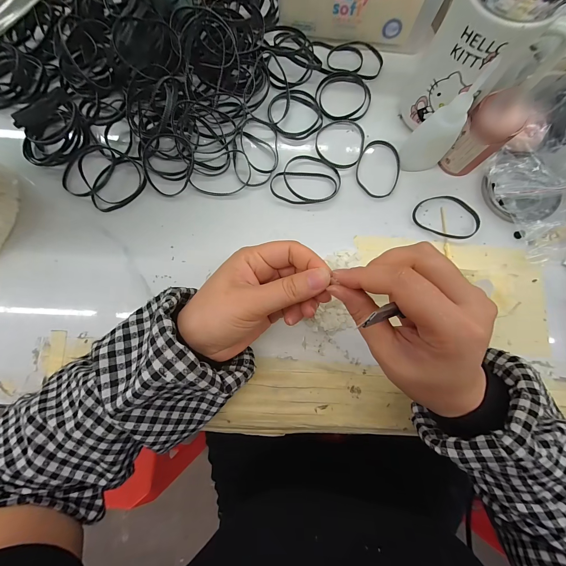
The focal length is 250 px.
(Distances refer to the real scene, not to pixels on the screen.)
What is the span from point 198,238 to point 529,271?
35.6cm

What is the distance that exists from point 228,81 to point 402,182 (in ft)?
0.750

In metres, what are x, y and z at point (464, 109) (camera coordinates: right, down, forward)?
(0.156, -0.150, 0.215)

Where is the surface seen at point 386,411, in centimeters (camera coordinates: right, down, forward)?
(10.2, 12.8, 24.7)

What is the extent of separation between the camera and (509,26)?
18.3 centimetres

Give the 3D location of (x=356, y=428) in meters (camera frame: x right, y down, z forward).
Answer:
(0.072, 0.143, 0.245)

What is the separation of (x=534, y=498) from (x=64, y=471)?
35.6 cm

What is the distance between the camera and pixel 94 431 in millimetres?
182

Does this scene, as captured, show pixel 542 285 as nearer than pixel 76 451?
No

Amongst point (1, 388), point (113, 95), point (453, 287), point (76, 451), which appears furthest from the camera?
point (113, 95)

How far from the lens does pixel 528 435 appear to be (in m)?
0.149

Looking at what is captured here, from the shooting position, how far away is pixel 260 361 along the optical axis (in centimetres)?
24.9

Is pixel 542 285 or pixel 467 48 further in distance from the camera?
pixel 542 285

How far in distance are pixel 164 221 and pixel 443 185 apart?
0.316 m

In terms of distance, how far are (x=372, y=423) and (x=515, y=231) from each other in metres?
0.252

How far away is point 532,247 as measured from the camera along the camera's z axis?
26.2 cm

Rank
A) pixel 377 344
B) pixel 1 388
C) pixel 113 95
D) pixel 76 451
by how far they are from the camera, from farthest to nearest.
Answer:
pixel 113 95 → pixel 1 388 → pixel 76 451 → pixel 377 344

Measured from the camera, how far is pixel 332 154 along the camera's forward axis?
29.0cm

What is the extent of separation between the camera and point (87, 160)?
277 millimetres

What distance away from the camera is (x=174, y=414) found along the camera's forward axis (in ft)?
0.643

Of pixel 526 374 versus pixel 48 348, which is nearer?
pixel 526 374

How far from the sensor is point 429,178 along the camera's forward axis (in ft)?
0.933

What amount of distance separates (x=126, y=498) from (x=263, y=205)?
2.005ft
